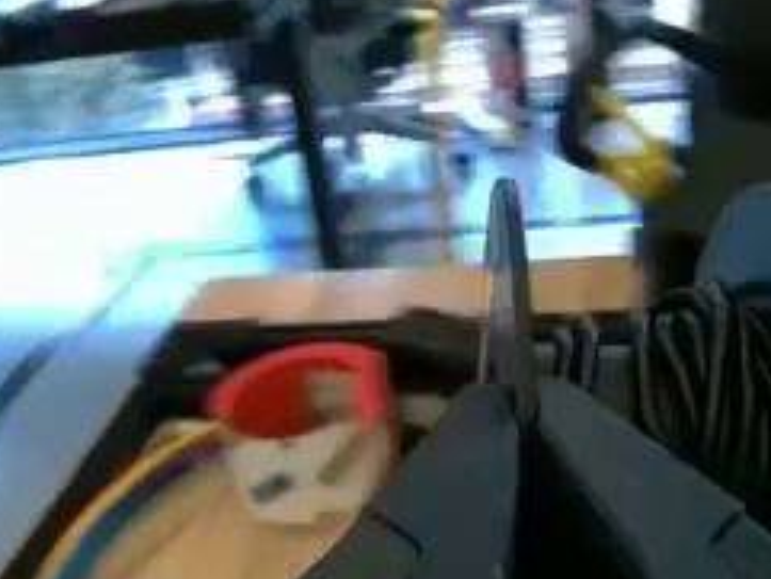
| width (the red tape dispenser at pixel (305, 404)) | 86 millimetres |
